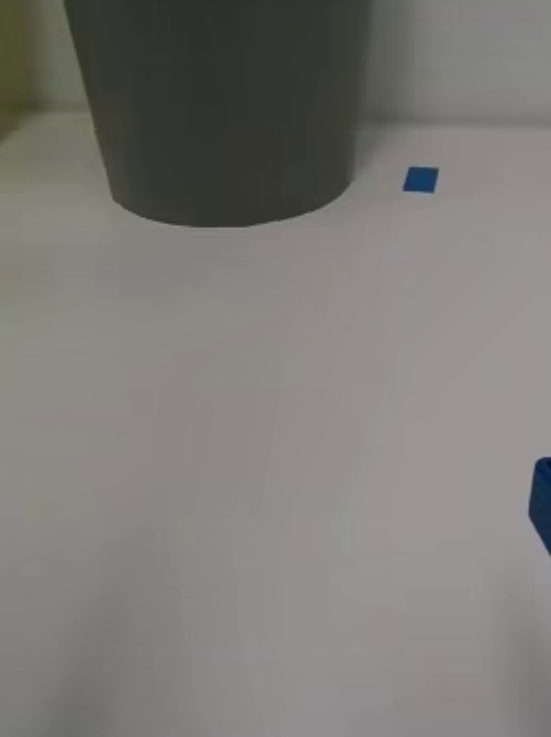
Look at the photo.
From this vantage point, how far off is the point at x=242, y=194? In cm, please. about 42.7 cm
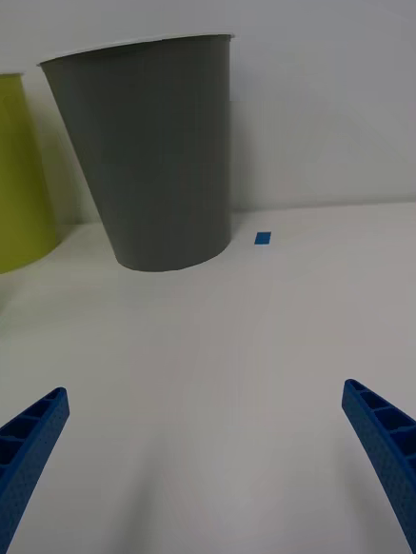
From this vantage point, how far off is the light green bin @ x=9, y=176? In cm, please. about 46.1 cm
